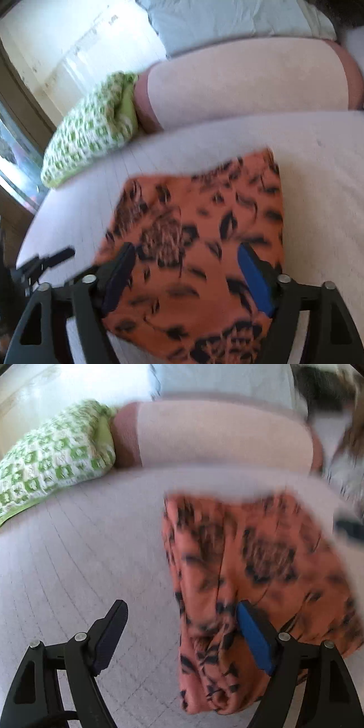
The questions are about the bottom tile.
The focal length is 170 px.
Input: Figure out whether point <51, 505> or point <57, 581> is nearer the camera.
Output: point <57, 581>
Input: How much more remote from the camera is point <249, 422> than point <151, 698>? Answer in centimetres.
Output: approx. 26.0 centimeters
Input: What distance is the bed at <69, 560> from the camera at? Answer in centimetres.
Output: approx. 19.8 centimeters
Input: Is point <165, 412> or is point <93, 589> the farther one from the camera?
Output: point <165, 412>
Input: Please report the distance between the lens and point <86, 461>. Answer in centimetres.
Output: approx. 32.4 centimeters
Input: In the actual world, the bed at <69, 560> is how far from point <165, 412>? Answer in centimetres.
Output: approx. 40.7 centimeters
